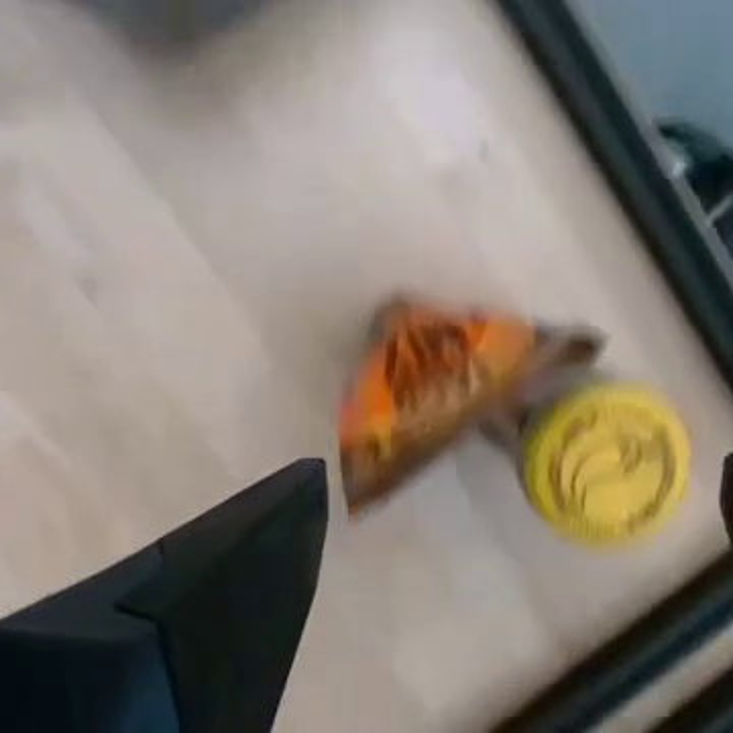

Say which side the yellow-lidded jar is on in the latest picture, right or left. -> Right.
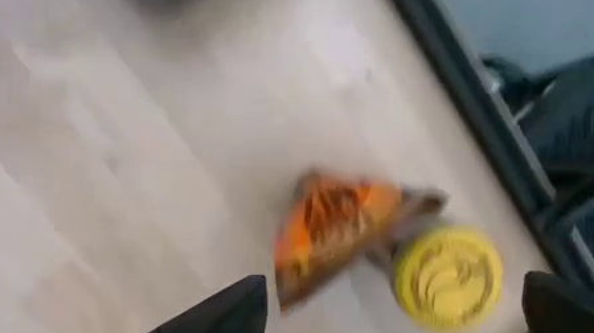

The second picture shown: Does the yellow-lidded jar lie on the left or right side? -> Right.
